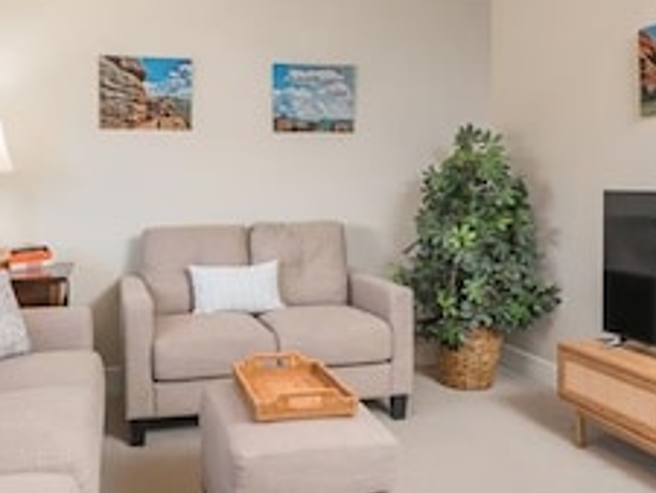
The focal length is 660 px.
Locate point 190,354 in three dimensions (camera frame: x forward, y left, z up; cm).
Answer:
(300, 64, -48)

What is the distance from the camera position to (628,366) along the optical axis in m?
2.74

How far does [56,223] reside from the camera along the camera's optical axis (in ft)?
11.9

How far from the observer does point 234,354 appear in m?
3.05

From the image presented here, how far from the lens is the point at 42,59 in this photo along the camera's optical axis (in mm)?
3537

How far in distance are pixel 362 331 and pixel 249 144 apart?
4.56 ft

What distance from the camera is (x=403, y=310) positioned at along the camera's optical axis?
132 inches

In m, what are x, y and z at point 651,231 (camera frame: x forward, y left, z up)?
(2.89, -1.33, 0.08)

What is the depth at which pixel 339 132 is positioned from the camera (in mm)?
4091

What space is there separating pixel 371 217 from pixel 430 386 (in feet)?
3.55

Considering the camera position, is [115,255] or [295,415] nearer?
[295,415]

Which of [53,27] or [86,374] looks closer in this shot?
[86,374]

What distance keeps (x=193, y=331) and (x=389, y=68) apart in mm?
2127

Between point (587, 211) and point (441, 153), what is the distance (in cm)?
103

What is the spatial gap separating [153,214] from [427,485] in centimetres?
214

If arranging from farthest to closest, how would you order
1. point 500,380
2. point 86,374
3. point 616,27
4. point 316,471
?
point 500,380 → point 616,27 → point 86,374 → point 316,471

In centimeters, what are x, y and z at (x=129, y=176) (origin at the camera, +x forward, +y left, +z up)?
(373, 118, 42)

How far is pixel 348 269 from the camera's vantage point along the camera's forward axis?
155 inches

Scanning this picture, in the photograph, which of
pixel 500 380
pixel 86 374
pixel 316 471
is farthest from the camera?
pixel 500 380

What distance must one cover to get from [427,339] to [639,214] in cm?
150

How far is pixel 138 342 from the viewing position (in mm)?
2951

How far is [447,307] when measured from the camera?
367 centimetres
